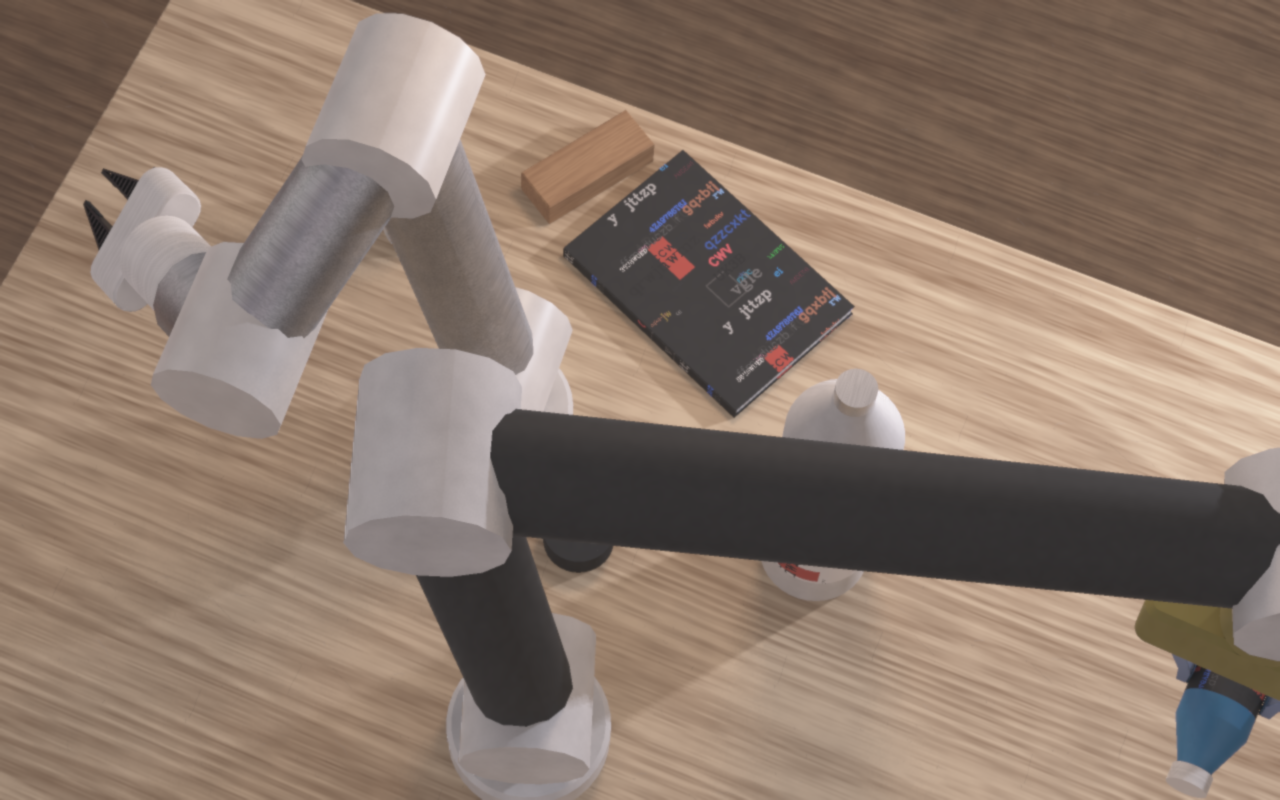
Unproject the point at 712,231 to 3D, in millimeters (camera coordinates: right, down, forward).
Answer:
(62, -143, 2113)

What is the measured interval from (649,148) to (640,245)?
0.290 feet

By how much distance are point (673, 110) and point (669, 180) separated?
0.91 metres

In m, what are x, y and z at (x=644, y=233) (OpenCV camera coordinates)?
(0.004, -0.141, 2.110)

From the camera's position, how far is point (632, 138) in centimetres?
212.9

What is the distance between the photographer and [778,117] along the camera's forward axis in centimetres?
302.6

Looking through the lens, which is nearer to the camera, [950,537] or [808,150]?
[950,537]

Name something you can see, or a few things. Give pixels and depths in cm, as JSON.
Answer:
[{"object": "block", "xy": [587, 166], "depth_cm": 211.6}]

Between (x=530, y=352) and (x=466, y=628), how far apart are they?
0.36 metres

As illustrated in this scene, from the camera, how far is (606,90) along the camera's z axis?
3033mm

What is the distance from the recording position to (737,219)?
6.950 feet

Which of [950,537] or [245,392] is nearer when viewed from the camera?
[950,537]

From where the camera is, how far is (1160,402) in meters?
2.08

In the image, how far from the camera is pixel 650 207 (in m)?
2.12

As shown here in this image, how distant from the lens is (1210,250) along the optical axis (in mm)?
2968

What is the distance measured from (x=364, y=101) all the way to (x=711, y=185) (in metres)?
0.59

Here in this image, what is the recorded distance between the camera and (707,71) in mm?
3050

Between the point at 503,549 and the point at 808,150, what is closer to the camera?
the point at 503,549
